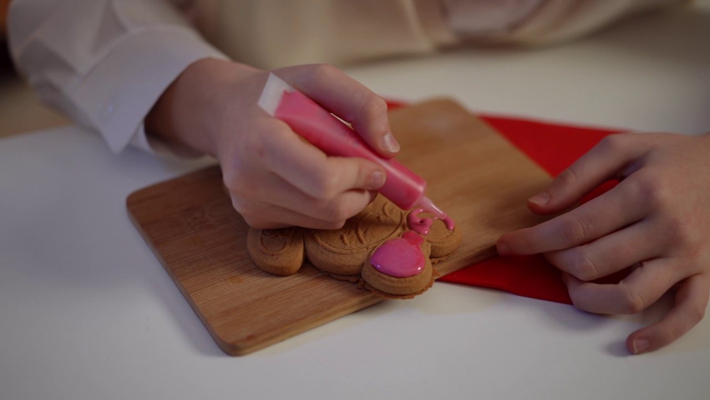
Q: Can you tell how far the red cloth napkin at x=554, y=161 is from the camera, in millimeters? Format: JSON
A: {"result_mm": 593}
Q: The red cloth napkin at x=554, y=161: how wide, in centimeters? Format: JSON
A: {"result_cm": 19.8}
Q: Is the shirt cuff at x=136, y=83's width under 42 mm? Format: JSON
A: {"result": false}
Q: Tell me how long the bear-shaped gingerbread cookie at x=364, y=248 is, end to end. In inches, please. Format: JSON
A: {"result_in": 4.6}
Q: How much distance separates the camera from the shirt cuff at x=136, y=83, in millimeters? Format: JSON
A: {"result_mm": 565}
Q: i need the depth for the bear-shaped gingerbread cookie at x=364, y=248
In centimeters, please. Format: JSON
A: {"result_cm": 47.5}
